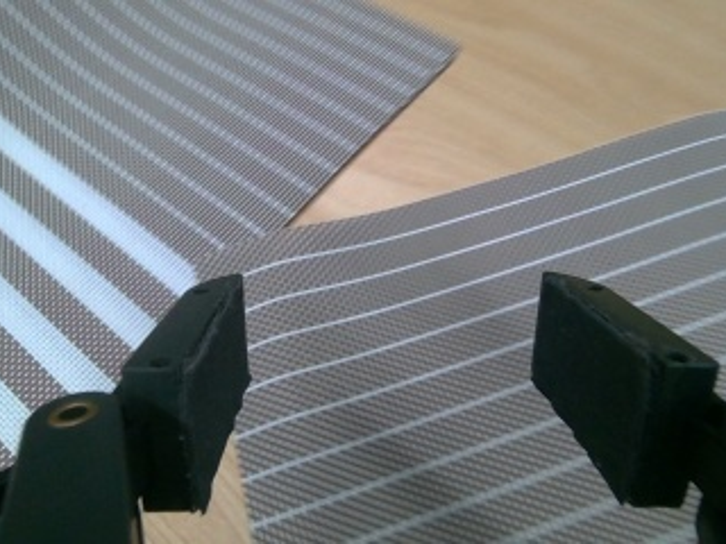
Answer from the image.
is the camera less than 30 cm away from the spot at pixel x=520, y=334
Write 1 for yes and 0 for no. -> 1
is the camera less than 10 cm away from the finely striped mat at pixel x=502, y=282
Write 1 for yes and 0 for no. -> 0
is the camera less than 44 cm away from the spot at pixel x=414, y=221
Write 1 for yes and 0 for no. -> 1
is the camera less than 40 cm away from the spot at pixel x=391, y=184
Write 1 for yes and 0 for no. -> 1
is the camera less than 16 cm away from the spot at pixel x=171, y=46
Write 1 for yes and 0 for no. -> 0
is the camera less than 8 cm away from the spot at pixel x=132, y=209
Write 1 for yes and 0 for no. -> 0
